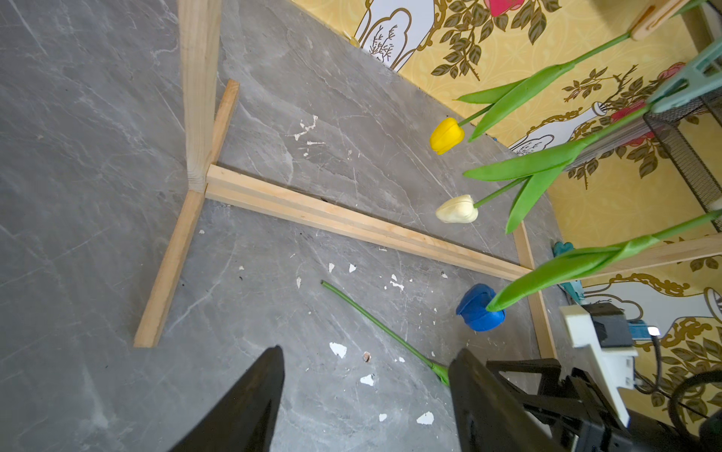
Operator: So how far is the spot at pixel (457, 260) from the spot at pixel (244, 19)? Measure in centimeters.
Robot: 47.1 centimetres
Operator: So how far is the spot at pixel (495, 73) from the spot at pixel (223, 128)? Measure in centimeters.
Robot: 59.5 centimetres
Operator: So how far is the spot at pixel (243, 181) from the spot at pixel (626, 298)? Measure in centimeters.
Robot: 87.8 centimetres
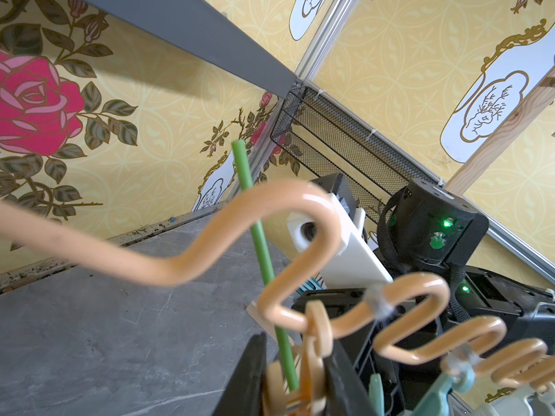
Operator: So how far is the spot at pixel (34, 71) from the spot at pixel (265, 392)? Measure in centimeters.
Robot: 35.4 centimetres
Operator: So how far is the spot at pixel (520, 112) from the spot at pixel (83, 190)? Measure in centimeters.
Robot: 59.8 centimetres
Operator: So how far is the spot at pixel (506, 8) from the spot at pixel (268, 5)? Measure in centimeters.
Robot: 51.5 centimetres
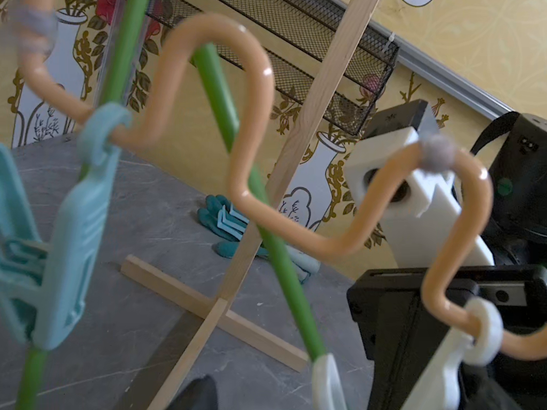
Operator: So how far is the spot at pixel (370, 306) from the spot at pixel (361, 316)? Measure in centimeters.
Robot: 0.9 centimetres
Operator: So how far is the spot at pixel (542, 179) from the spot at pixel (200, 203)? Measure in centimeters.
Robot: 60.5 centimetres
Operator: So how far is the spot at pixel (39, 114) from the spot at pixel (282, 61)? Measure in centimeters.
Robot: 41.2 centimetres
